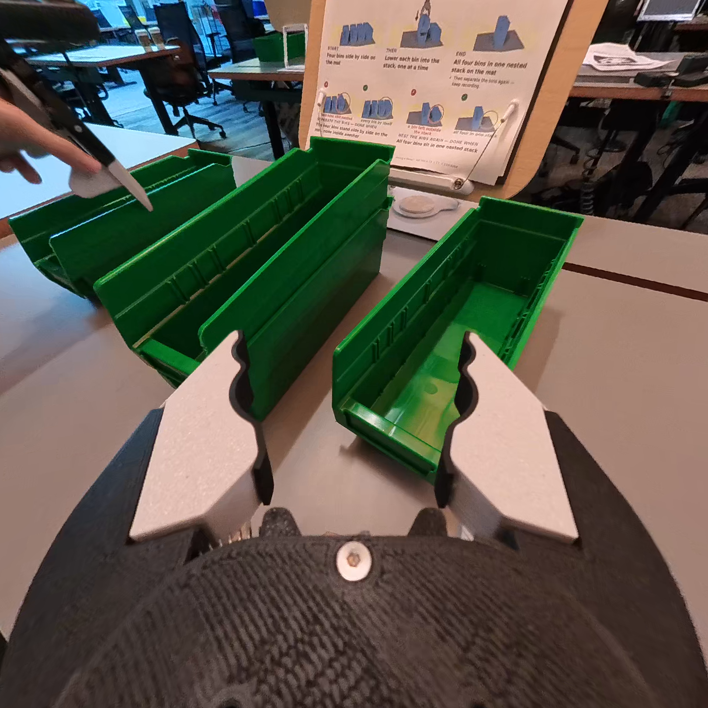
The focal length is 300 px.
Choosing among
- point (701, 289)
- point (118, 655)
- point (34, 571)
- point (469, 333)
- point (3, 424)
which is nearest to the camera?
point (118, 655)

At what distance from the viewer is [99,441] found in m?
0.281

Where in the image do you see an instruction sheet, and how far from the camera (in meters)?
[421,76], 0.357 meters

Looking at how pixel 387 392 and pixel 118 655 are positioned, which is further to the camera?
pixel 387 392

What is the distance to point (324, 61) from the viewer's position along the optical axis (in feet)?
1.325

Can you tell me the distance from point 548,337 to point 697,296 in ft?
0.690

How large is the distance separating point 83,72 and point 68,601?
3.979m

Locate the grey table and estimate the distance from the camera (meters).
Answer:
(613, 364), 0.305 meters

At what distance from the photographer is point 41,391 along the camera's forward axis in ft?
1.057

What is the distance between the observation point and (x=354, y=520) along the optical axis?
228mm

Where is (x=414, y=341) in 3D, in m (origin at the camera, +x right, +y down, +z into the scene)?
(0.065, -0.013, 0.320)

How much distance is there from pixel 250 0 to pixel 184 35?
4.202ft

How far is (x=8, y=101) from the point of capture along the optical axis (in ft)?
0.927

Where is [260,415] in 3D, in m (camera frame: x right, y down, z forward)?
(-0.087, 0.057, 0.275)

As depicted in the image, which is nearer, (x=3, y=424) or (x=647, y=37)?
(x=3, y=424)

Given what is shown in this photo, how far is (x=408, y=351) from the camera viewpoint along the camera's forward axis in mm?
319

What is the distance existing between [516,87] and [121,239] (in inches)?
19.80

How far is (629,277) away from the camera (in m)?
0.392

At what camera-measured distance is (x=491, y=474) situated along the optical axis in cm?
6.8
